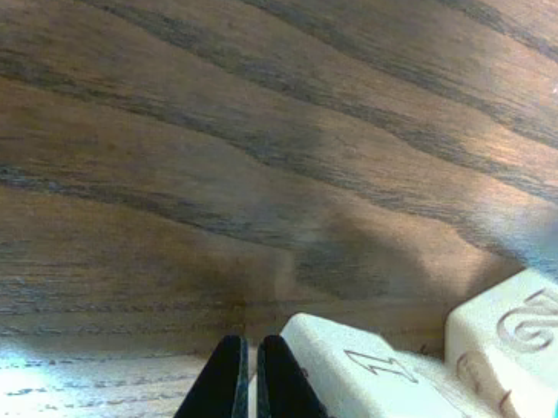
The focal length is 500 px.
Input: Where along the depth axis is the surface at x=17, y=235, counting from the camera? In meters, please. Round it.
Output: 0.07 meters
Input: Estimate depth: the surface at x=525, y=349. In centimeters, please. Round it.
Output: 12 centimeters
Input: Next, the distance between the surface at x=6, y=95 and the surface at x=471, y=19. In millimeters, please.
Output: 82 millimeters
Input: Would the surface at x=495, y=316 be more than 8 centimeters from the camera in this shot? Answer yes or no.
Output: yes
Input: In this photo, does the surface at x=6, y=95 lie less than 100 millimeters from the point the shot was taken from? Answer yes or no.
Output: yes
